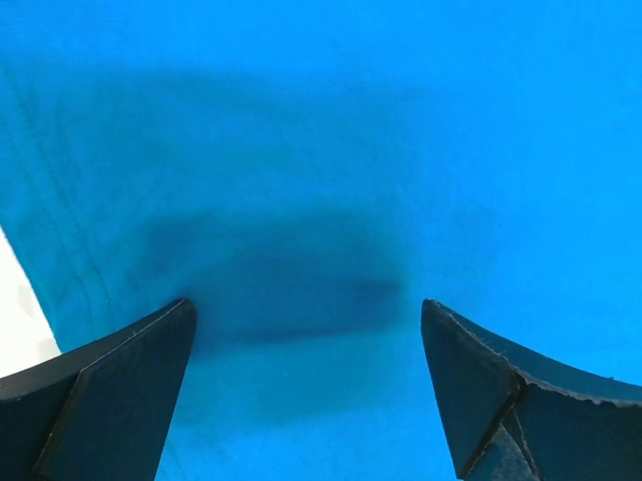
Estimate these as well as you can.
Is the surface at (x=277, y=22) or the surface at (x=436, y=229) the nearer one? the surface at (x=277, y=22)
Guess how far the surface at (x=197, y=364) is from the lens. 15.2cm
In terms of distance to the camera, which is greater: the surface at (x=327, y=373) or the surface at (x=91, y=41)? the surface at (x=327, y=373)
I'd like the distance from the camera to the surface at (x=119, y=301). 14.0cm
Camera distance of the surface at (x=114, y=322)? 14.2cm
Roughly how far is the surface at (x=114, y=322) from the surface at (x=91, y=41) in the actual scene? 9.4cm
